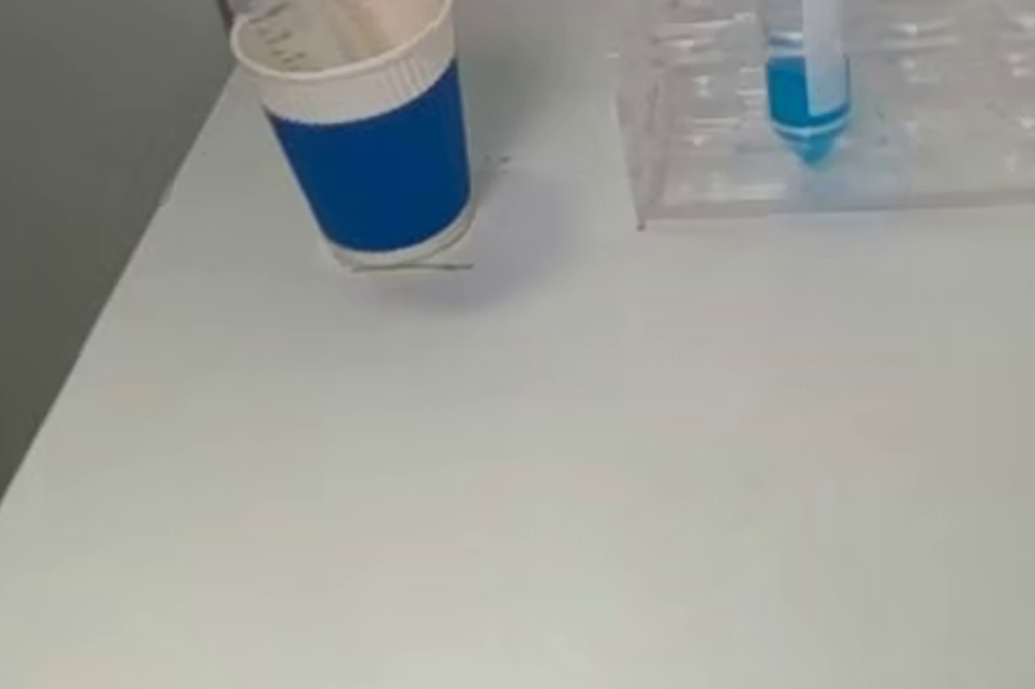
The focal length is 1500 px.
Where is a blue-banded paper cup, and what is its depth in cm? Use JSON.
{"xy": [363, 119], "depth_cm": 50.6}
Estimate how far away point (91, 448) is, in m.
0.508
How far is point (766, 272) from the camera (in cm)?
51.0
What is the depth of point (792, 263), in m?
0.511
